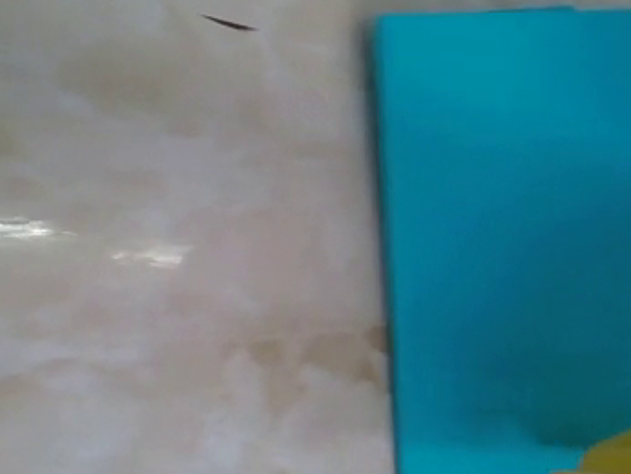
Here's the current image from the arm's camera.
Where along the depth axis is the paper at x=518, y=272, counting from the camera? I need it in centimetres.

23 cm

How far away does point x=79, y=217 sit from the point where this was shot? I need it in centimetres.

15 cm

What distance is there between the paper at x=518, y=272 and point x=445, y=188? I need it in centimetres.

4 cm

Does point x=367, y=170 lie beyond 40 cm of the camera? Reply YES or NO.

NO

Pick the nearer of point x=73, y=316 and point x=445, y=188.

Point x=73, y=316

